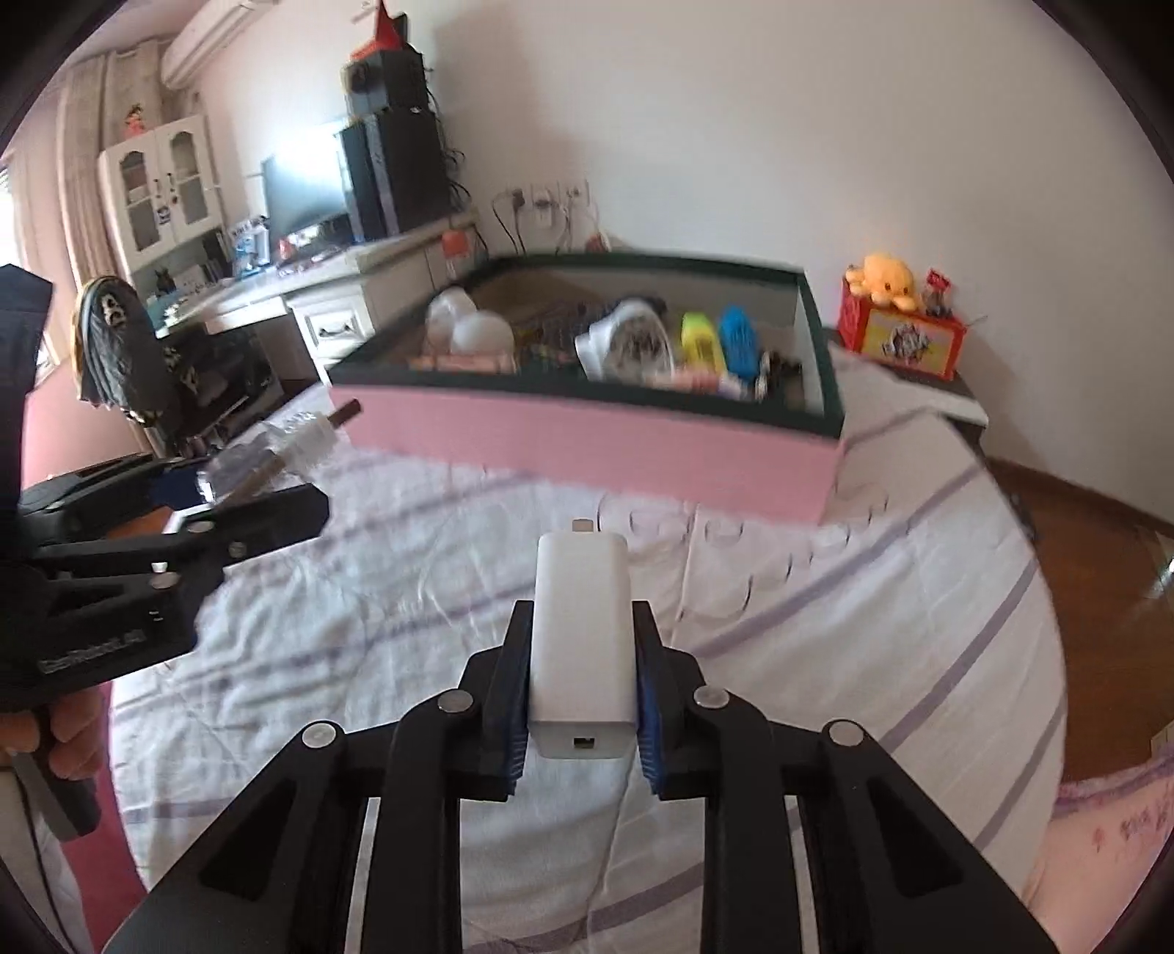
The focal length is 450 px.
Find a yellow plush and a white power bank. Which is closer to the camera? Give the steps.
Yellow plush: at (886, 279), depth ≈ 79.5 cm
White power bank: at (585, 641), depth ≈ 9.5 cm
Compare the depths: 9.5 < 79.5
Answer: white power bank
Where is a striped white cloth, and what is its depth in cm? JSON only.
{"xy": [907, 617], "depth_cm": 14.3}
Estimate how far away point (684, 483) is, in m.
0.200
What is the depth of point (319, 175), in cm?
103.2
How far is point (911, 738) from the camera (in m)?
0.109
